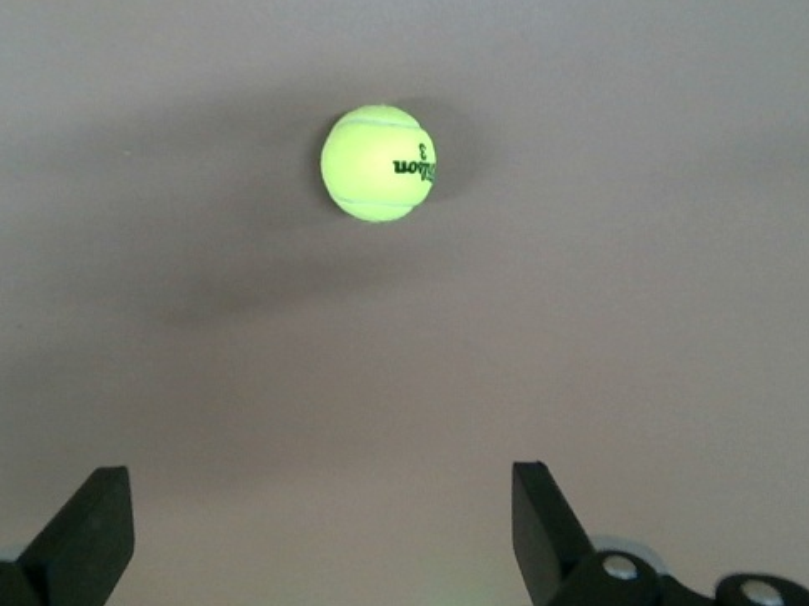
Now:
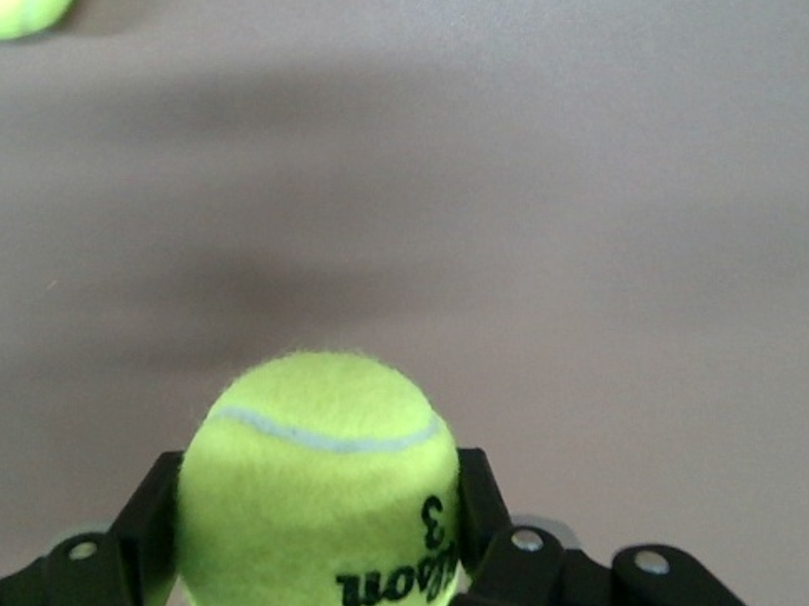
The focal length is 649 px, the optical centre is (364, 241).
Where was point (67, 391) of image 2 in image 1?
[143, 245]
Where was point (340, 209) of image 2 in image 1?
[355, 61]
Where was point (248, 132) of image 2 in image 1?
[276, 3]
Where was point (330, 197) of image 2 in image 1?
[346, 52]
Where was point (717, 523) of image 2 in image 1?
[692, 311]
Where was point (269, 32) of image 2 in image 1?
out of view
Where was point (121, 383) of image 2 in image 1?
[187, 233]
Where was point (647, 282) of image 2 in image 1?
[611, 101]
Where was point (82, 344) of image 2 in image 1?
[153, 202]
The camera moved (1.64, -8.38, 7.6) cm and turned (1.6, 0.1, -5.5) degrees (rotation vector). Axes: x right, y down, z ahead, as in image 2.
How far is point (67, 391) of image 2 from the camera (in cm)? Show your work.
Same point in image 1: (143, 245)
Lens distortion: small
Corrected for the turn = (143, 245) rotated by (-1.6, -0.1, 5.5) degrees = (141, 242)
Shift in y = 242 - 391 = -149 px
Pixels from centre = 242 - 241 = 1 px
Depth = (focal length × move down - pixels from centre × move ahead) / shift = (649 × (-8.38) - 1 × 7.6) / (-149) = (-5438.62 - 7.6) / (-149) = -5446.22 / (-149) = 36.6 cm
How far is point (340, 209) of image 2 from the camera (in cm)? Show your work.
Same point in image 1: (355, 61)
Lens distortion: small
Corrected for the turn = (355, 61) rotated by (-1.6, -0.1, 5.5) degrees = (370, 80)
Shift in y = 80 - 209 = -129 px
Pixels from centre = 80 - 241 = -161 px
Depth = (focal length × move down - pixels from centre × move ahead) / shift = (649 × (-8.38) - (-161) × 7.6) / (-129) = (-5438.62 - (-1223.6)) / (-129) = -4215.02 / (-129) = 32.7 cm
